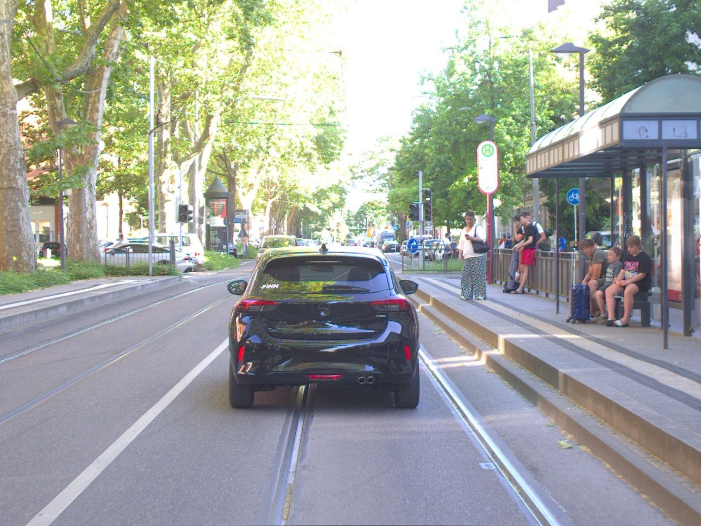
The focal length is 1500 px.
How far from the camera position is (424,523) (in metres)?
8.09

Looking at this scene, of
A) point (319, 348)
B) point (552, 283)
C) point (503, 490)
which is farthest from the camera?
point (552, 283)

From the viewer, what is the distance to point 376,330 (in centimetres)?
1248

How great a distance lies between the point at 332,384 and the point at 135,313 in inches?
718

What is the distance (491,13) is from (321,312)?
63.2m

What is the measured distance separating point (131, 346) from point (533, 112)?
2220 inches

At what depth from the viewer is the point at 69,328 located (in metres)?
25.6

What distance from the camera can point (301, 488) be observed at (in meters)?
9.47

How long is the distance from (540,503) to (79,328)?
17.7m

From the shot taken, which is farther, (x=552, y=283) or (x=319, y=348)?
(x=552, y=283)

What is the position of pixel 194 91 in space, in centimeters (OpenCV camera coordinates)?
(-782, -855, 7530)

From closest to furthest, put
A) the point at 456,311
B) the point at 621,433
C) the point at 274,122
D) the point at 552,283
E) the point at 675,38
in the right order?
the point at 621,433, the point at 456,311, the point at 552,283, the point at 675,38, the point at 274,122

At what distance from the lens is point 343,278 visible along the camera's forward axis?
12.9 meters

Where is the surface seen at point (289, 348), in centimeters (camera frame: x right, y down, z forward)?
(-51, 71, 1257)

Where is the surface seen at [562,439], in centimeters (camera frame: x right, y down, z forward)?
(158, 130, 1117)

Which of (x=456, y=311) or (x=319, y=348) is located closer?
(x=319, y=348)

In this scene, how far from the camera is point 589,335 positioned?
18.5m

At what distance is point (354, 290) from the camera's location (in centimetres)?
1263

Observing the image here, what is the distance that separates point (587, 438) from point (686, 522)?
3.16 m

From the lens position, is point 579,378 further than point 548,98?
No

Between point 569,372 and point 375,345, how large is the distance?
191cm

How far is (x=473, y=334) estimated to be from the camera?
70.0 feet

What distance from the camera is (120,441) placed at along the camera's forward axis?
11.1 metres
